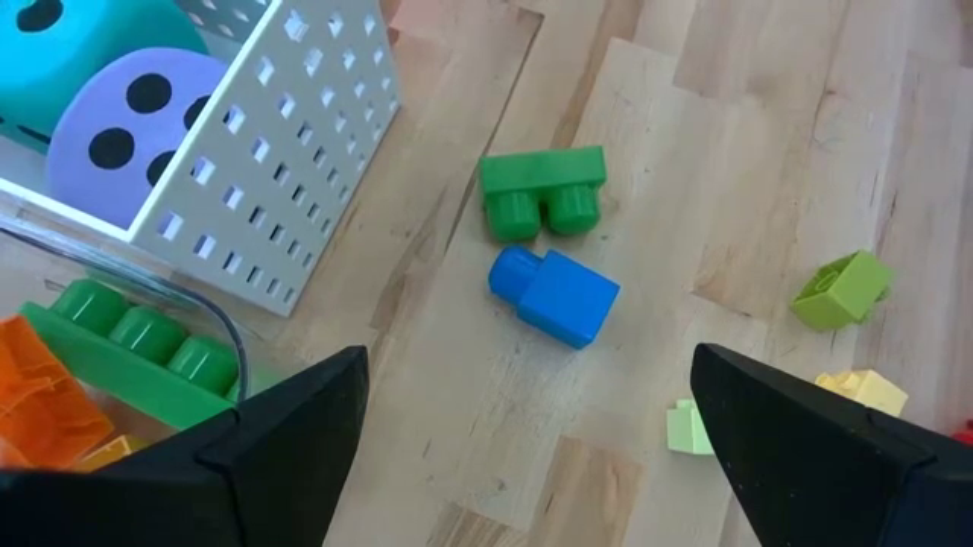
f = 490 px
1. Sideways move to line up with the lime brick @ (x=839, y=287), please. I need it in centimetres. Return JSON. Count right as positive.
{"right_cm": 15.7}
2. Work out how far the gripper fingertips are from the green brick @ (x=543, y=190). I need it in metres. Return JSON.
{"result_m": 0.152}
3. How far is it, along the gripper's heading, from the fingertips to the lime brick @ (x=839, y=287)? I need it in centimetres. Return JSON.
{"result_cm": 12.2}
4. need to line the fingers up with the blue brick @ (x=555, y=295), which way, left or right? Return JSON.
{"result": "right"}
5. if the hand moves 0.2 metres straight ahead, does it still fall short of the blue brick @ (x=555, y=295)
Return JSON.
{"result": false}
